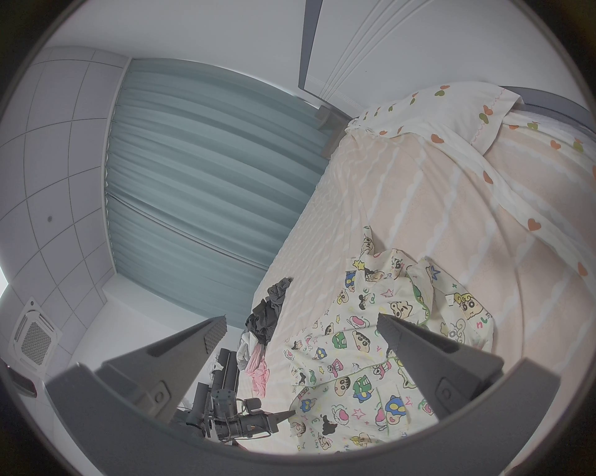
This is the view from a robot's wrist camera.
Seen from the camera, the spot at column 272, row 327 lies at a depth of 0.80 m.
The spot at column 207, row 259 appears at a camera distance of 1.82 m.
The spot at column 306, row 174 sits 1.44 m from the camera.
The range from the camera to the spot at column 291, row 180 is 1.45 m.
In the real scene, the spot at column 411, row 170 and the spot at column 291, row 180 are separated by 1.31 m, point to point.
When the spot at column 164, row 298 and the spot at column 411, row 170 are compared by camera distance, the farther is the spot at column 164, row 298.
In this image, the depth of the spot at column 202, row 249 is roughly 1.75 m.
